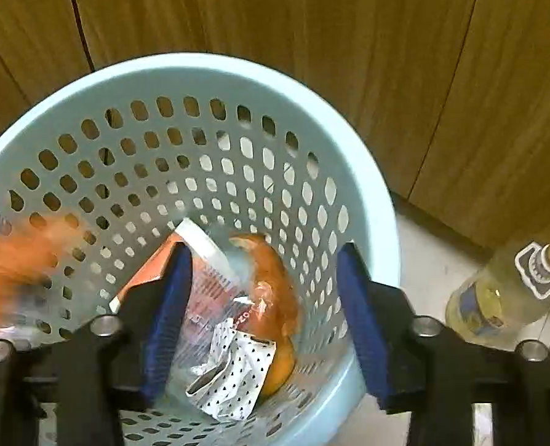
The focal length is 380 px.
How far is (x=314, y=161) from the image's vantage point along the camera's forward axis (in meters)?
0.226

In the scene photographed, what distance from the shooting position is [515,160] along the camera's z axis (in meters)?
0.518

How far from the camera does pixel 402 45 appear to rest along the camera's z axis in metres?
0.514

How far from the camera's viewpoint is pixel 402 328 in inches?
3.40

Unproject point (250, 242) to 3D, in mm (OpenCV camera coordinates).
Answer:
(-23, 18, 356)

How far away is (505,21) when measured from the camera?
363mm

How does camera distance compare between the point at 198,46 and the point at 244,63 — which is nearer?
the point at 244,63

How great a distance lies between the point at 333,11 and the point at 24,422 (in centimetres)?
64.8

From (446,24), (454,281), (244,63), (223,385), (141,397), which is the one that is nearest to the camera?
(141,397)

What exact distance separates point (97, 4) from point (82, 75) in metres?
0.133

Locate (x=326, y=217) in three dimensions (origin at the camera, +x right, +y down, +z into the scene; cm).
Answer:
(3.2, -0.3, 23.4)

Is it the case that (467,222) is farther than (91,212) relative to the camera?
Yes

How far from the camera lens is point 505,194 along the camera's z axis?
58.6 cm

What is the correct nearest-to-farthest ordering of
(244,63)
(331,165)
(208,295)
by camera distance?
1. (331,165)
2. (244,63)
3. (208,295)

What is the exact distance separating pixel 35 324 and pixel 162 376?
0.747ft

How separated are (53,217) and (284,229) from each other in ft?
0.628

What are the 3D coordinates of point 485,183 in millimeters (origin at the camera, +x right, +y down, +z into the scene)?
(379, -58, 605)

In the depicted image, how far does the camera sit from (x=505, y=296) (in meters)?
0.554

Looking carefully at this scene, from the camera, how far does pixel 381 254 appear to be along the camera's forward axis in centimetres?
16.3

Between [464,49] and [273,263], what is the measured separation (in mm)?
395

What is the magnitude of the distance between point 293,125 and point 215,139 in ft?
0.271

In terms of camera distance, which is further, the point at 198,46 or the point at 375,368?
the point at 198,46

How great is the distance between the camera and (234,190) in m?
0.326
